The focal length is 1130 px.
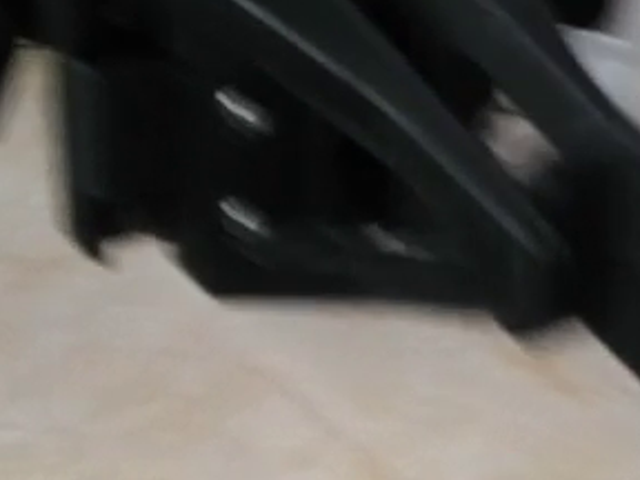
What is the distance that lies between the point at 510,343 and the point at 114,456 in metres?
0.164

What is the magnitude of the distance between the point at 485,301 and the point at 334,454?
267mm

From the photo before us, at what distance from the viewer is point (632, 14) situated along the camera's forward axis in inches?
23.39

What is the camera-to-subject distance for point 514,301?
165mm

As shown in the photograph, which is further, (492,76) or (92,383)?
(92,383)

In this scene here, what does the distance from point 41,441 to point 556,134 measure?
33.2 cm

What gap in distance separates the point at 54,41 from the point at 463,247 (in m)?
0.089

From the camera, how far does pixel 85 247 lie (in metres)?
0.222

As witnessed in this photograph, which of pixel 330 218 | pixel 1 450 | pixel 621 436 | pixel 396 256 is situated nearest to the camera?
pixel 396 256

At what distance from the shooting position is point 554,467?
15.78 inches

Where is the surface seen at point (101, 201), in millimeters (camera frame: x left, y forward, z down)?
(42, 213, -7)

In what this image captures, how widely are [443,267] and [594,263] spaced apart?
0.079ft

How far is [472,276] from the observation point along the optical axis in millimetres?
170

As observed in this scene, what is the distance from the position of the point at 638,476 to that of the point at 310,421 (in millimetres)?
128

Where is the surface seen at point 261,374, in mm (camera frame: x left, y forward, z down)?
(24, 462, 55)

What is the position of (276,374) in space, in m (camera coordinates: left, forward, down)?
(0.018, 0.460, 0.055)

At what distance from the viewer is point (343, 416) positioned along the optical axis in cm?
43.8

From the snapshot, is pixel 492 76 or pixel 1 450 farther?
pixel 1 450

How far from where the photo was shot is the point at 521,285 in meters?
0.163

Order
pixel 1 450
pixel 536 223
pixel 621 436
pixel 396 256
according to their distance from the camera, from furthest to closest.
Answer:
pixel 1 450 → pixel 621 436 → pixel 396 256 → pixel 536 223

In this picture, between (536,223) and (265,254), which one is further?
(265,254)

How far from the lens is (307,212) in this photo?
211mm

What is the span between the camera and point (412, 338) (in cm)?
45.9
